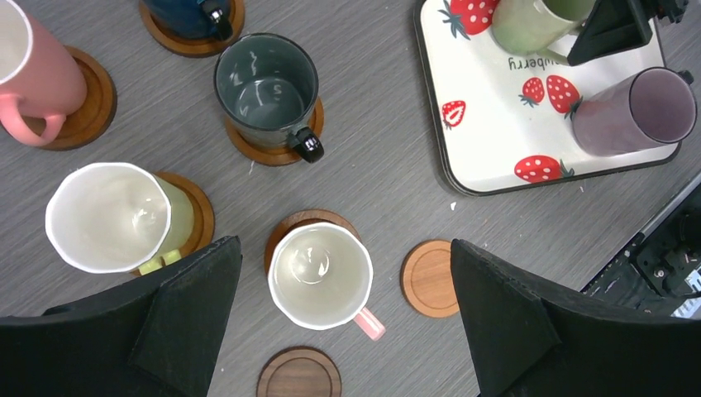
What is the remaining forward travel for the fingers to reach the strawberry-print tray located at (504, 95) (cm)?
About 31.6 centimeters.
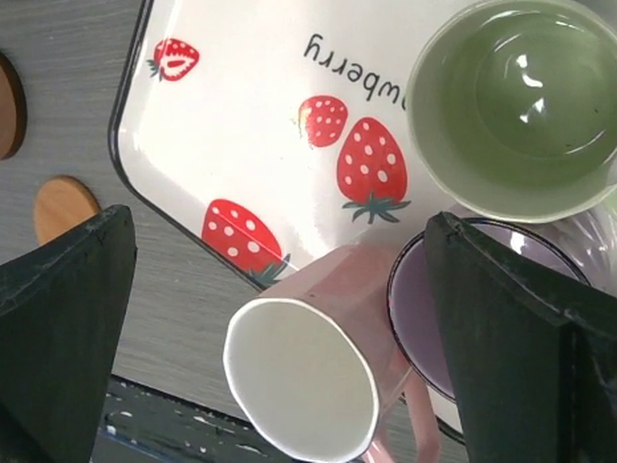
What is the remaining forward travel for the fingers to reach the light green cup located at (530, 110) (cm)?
About 12.0 centimeters.
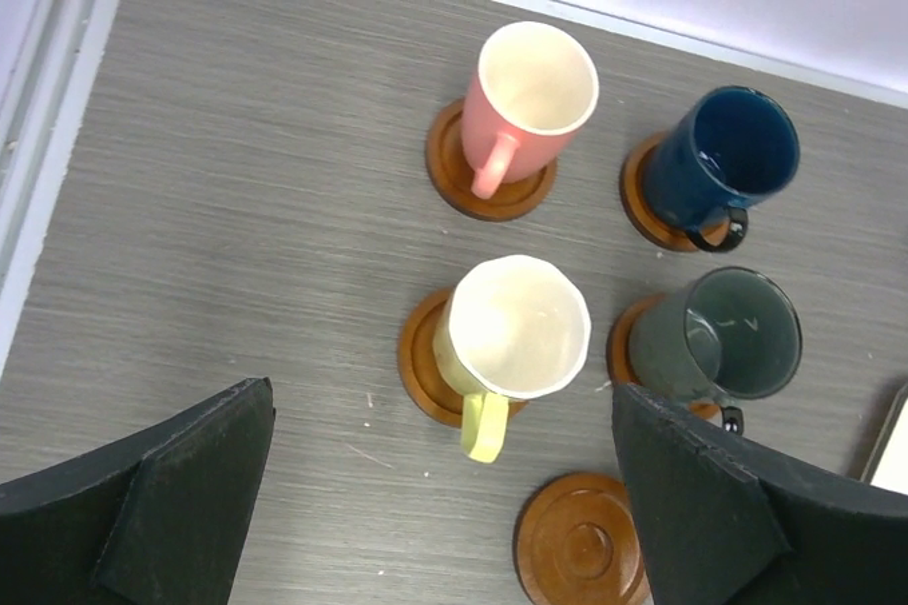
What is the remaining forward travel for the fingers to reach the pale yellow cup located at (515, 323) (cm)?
About 17.7 centimeters.
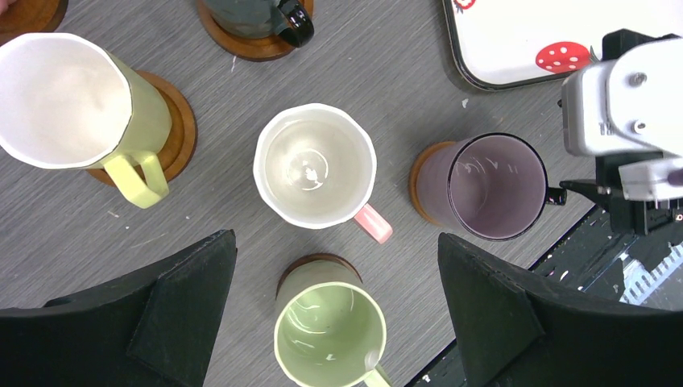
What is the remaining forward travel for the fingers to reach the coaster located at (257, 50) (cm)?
About 23.4 centimeters.
